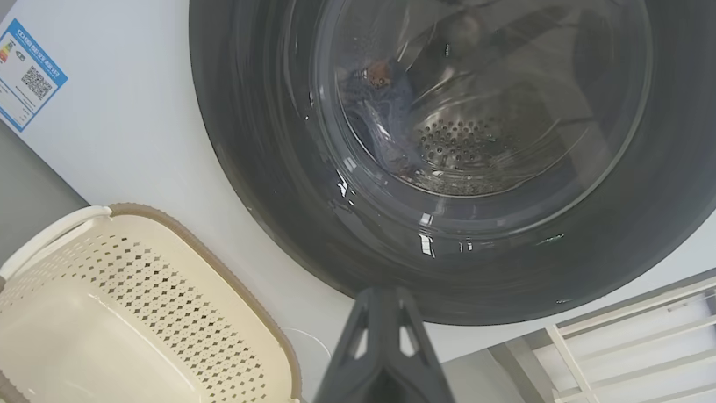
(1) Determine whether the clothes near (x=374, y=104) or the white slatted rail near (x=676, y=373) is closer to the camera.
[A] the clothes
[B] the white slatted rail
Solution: A
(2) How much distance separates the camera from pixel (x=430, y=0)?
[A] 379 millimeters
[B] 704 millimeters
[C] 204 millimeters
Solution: A
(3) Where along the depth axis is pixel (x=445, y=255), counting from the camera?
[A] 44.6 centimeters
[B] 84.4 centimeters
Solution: A
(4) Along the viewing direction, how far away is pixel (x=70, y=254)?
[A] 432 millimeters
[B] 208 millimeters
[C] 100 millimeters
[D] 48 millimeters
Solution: A
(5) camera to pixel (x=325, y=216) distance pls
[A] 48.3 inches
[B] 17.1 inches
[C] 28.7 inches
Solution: B
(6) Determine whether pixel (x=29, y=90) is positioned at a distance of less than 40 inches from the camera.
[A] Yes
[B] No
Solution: A
